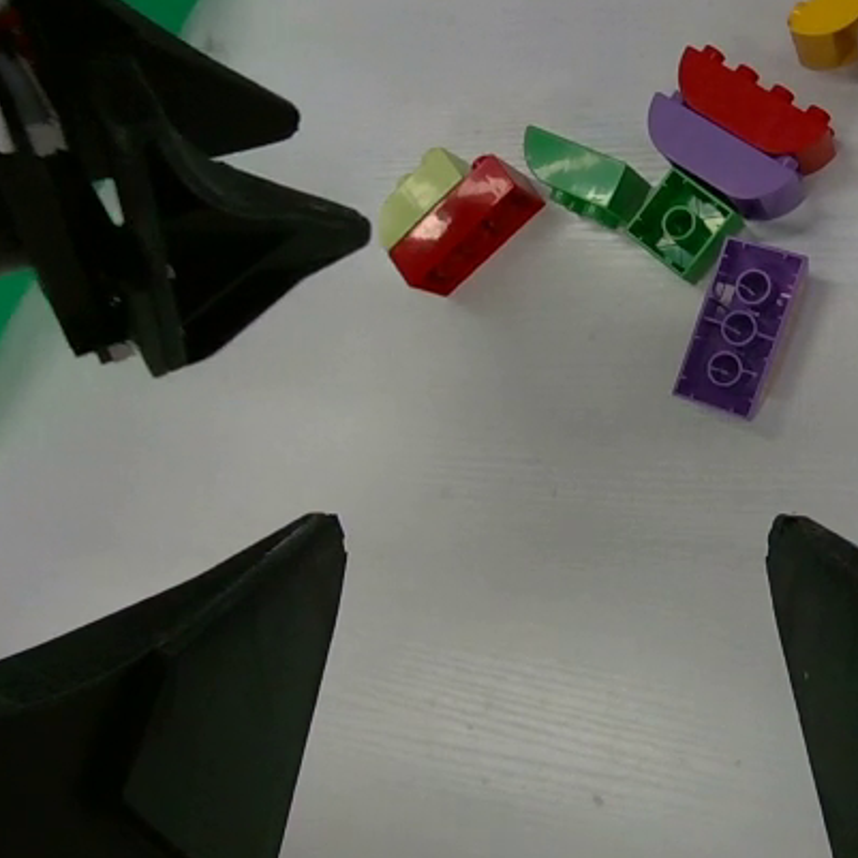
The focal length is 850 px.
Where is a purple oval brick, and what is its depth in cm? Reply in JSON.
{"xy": [760, 182], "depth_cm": 30.3}
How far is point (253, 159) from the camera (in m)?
0.44
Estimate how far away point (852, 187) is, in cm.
31.9
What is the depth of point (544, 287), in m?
0.37
